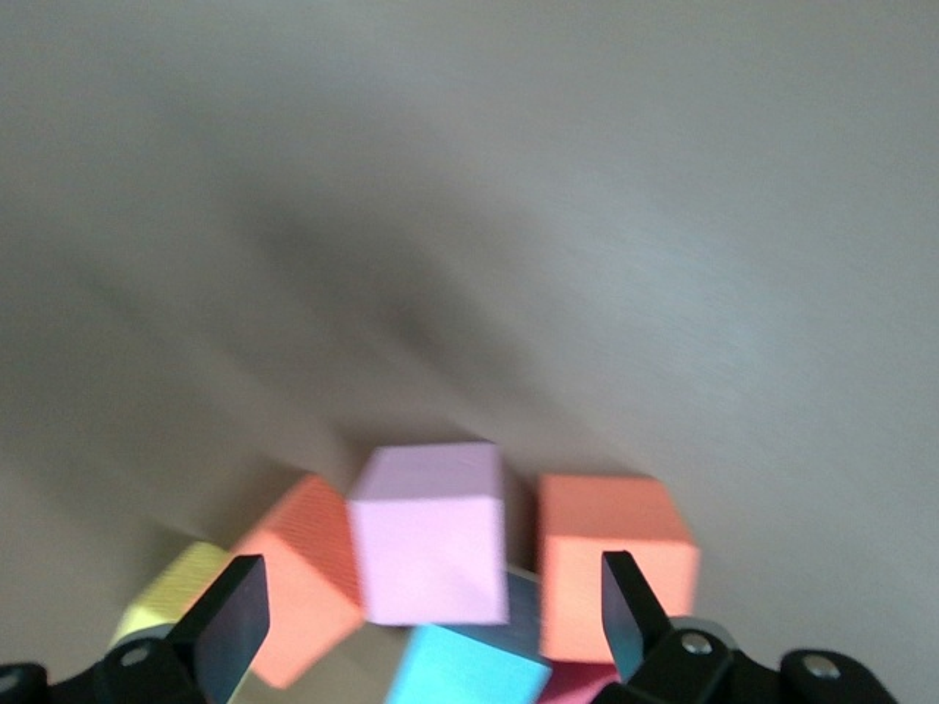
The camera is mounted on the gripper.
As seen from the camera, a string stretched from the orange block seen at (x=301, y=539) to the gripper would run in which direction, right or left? right
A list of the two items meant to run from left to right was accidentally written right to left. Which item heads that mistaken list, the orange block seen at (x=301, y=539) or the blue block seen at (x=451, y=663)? the blue block
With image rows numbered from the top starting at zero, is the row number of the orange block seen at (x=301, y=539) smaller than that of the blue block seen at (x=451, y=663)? yes
